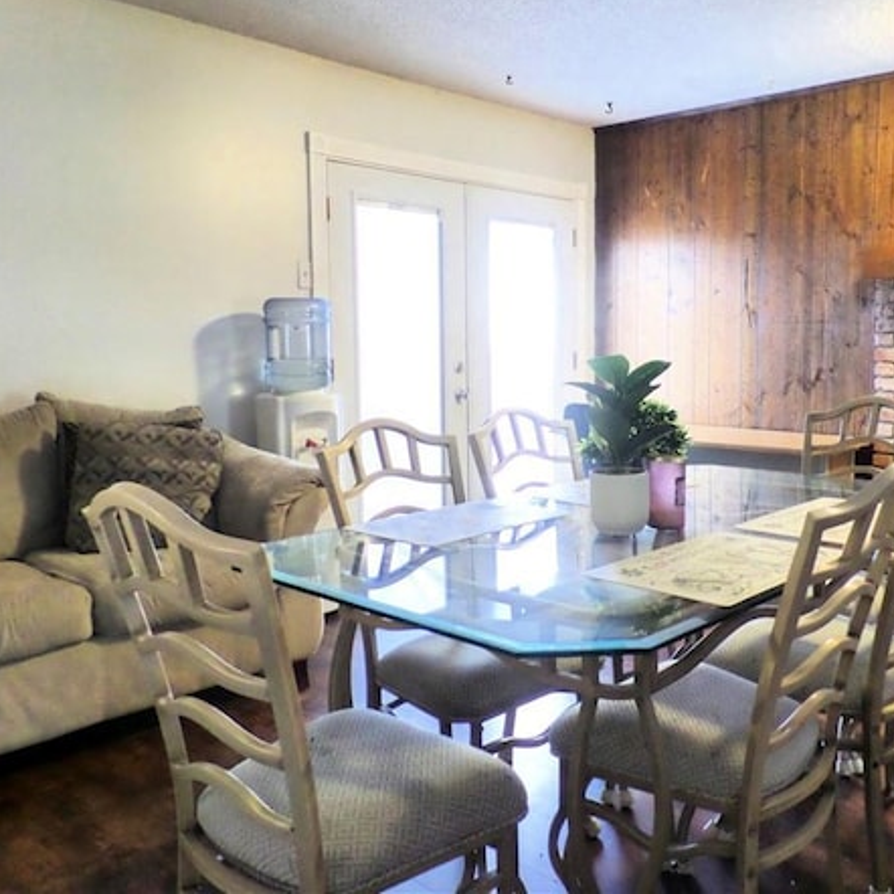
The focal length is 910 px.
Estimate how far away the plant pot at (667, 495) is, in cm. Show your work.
Endpoints: (667, 459), (667, 530)
Real size: about 16.2 cm
Apparent size = 530 - 459 = 71 px
Depth = focal length * real size / apparent size = 910 * 16.2 / 71 = 207.6 cm
